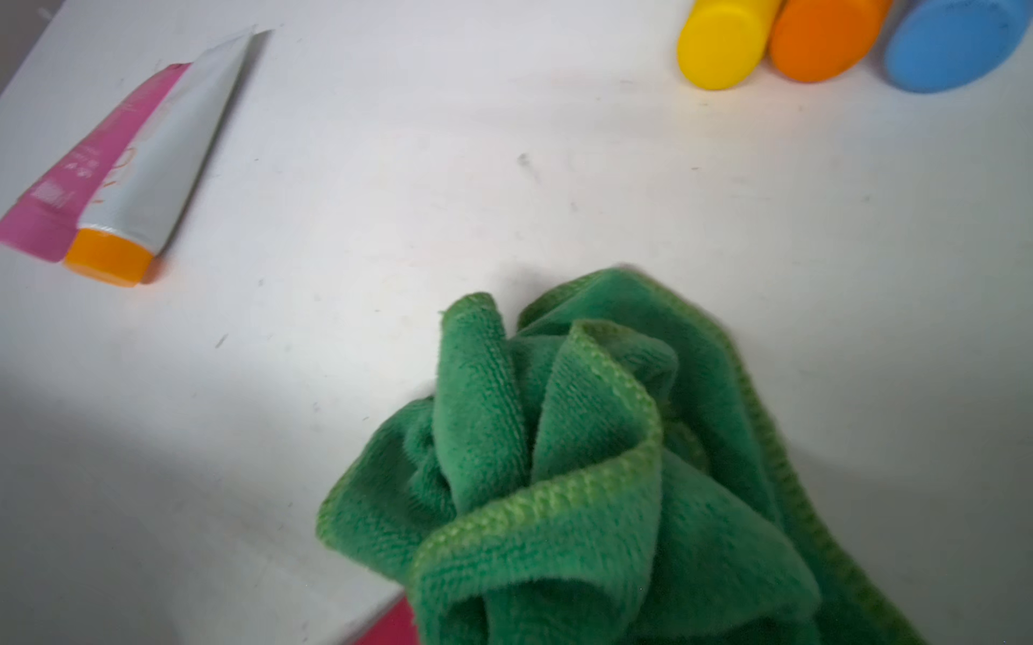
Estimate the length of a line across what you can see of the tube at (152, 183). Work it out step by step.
Actual size ≈ 14.0 cm
Endpoints: (92, 277), (251, 31)
Size in pixels = √((251 - 92)² + (277 - 31)²) = 293 px
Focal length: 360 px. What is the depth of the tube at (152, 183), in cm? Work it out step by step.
Depth = focal length · actual size / size in pixels = 360 · 14.0 / 293 = 17.2 cm
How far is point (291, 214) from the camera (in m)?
0.15
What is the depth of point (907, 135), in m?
0.10
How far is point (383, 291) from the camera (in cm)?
13.1
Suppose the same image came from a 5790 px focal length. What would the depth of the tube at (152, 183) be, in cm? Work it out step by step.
Depth = focal length · actual size / size in pixels = 5790 · 14.0 / 293 = 276.7 cm
